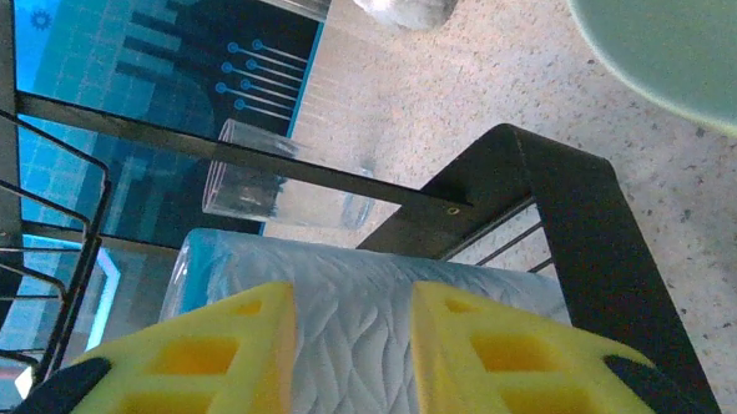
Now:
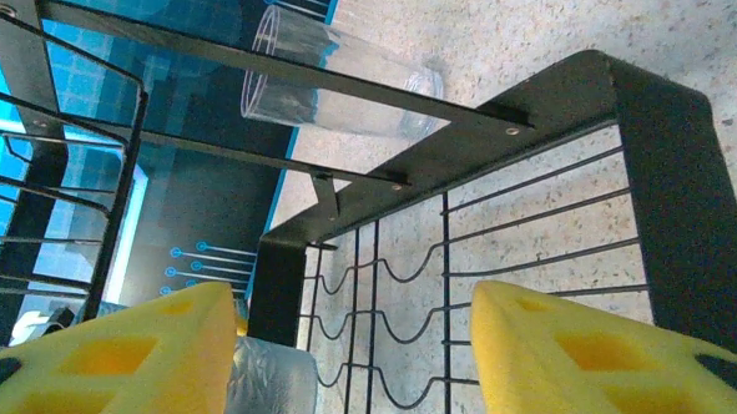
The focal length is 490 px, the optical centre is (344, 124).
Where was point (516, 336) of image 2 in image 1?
on the gripper
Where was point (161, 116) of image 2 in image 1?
[135, 219]
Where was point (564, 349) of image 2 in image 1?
on the gripper
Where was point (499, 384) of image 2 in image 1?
on the gripper
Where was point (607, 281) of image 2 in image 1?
hidden
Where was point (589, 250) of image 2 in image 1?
hidden
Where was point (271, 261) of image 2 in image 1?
hidden
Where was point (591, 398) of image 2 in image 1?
on the gripper
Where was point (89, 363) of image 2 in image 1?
on the gripper
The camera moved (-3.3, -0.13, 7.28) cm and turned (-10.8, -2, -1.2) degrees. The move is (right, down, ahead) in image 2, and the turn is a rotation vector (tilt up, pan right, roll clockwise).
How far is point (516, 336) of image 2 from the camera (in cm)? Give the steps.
In image 1: it moves with the camera, so can't triangulate
Depth ≈ 7.0 cm
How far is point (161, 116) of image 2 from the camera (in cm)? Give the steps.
In image 1: (135, 219)
Lens distortion: small
Corrected for the turn = (135, 219) rotated by (10.8, 2, 1.2) degrees = (157, 121)
Shift in y = 121 - 116 = 5 px, too small to triangulate
Depth ≈ 76.2 cm
